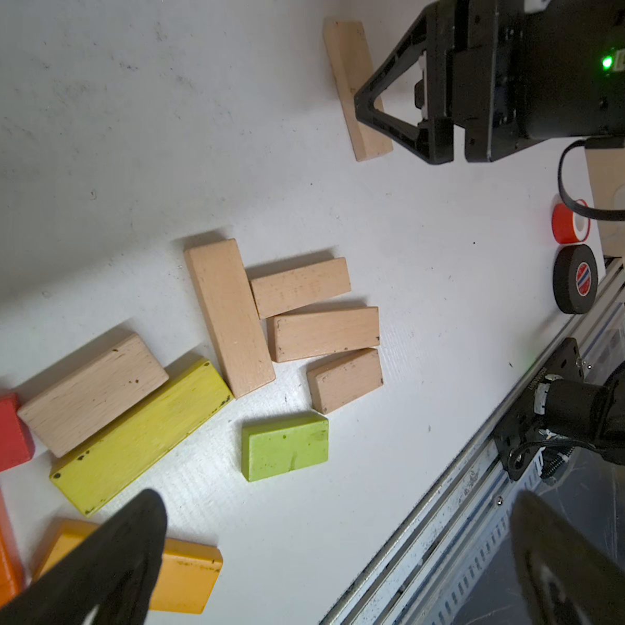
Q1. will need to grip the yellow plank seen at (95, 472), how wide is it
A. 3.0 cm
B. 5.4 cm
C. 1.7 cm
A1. A.

